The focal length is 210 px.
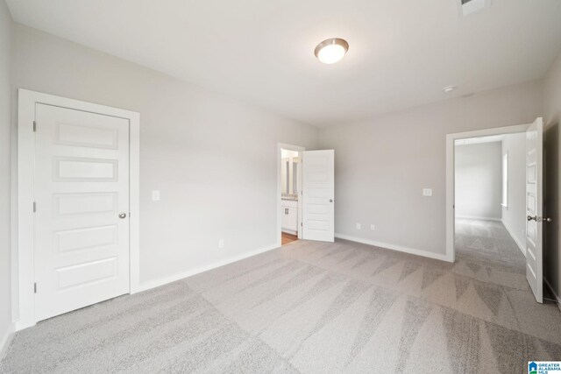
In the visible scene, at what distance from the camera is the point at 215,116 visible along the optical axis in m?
3.16

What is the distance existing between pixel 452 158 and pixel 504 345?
266 centimetres

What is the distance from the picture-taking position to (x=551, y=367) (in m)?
1.43

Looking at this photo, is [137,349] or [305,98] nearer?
[137,349]

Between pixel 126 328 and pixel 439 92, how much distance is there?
477 cm

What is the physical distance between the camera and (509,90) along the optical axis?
291 cm

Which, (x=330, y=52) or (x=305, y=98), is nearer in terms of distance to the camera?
(x=330, y=52)

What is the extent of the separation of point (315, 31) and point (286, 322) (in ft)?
8.75

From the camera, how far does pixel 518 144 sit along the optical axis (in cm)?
464

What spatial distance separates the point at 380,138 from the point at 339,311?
3.34 metres

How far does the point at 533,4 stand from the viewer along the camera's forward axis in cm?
161

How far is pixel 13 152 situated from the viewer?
1785 mm

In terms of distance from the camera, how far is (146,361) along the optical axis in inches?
59.3

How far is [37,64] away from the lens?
1891 mm

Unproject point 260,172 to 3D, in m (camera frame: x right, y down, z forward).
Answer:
(-0.36, -0.27, 3.82)

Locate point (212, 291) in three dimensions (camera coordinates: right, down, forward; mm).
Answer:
(-807, 1240, 2482)

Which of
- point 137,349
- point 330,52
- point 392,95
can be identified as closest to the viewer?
point 137,349

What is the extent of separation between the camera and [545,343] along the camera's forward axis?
164 cm

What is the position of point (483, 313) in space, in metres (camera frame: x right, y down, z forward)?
(1.98, 1.23, 2.04)

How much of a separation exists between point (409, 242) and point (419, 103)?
2.45 meters

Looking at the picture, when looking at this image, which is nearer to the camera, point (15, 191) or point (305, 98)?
point (15, 191)

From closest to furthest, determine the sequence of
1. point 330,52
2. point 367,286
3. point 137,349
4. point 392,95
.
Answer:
point 137,349, point 330,52, point 367,286, point 392,95

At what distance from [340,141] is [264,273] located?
3.31 metres
